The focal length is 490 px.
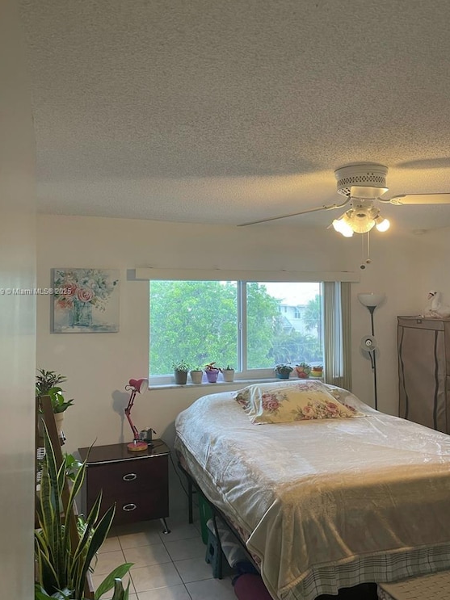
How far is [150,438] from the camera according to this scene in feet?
12.2

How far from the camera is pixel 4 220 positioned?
0.61 m

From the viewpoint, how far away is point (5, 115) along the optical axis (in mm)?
602

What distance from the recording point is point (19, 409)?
2.81 ft

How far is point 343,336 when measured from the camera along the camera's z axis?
4.35 metres

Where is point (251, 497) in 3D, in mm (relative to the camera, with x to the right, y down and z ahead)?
(126, 938, 2362)

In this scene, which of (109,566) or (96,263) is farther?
(96,263)

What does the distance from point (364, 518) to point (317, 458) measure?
440 mm

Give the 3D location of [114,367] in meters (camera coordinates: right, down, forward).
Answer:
(-0.84, 0.51, 3.74)

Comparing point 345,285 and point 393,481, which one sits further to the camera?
point 345,285

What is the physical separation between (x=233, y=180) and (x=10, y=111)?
76.0 inches

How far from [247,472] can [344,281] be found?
91.6 inches

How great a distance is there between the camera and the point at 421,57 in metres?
1.26

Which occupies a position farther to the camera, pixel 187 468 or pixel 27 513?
pixel 187 468

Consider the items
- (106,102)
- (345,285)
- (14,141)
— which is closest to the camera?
(14,141)

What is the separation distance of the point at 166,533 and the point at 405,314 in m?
2.79

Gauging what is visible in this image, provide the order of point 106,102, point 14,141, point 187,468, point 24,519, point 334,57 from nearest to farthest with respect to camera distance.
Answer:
1. point 14,141
2. point 24,519
3. point 334,57
4. point 106,102
5. point 187,468

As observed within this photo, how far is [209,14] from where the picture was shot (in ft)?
3.46

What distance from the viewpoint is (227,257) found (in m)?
4.08

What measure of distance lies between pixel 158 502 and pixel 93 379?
3.27 feet

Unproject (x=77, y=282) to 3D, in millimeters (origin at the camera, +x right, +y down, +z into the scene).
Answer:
(-1083, -130, 3619)

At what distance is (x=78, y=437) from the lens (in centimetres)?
365

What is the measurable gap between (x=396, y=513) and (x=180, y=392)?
2.03 m
